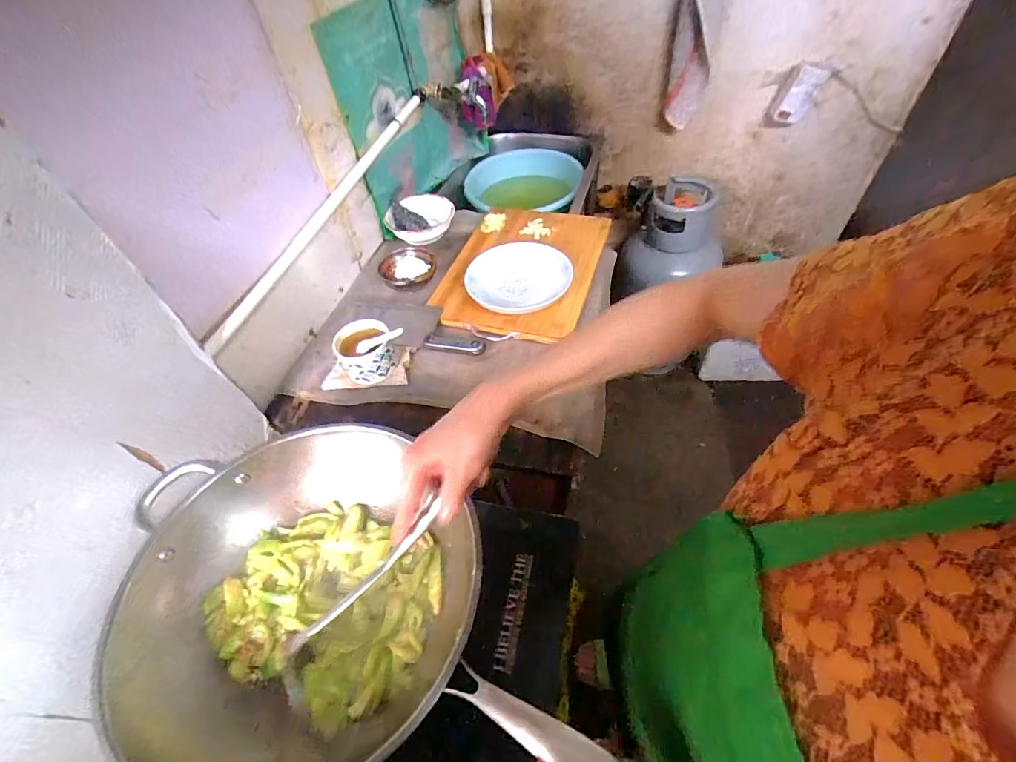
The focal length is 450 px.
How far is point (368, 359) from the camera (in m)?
0.704
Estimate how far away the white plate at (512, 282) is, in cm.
81.0
